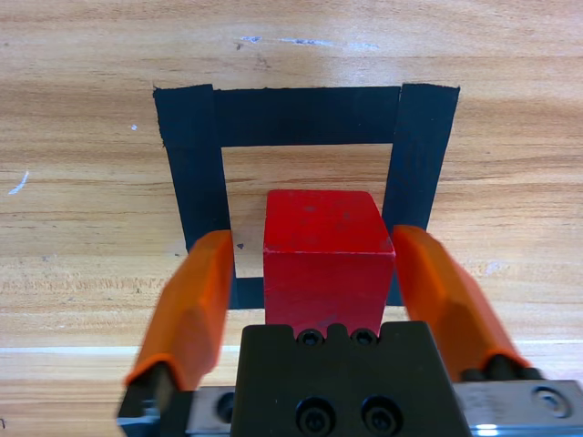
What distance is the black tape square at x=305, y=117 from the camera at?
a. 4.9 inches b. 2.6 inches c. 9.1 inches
a
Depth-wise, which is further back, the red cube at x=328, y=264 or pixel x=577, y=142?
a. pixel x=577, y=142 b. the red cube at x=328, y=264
a
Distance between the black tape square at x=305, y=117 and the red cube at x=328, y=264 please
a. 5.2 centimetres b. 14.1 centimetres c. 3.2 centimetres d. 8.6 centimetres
a
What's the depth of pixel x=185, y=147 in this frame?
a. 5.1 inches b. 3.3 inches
a
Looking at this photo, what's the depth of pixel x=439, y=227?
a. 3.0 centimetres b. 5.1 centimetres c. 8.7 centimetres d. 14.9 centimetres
d
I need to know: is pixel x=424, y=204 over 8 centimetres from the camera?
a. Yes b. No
a
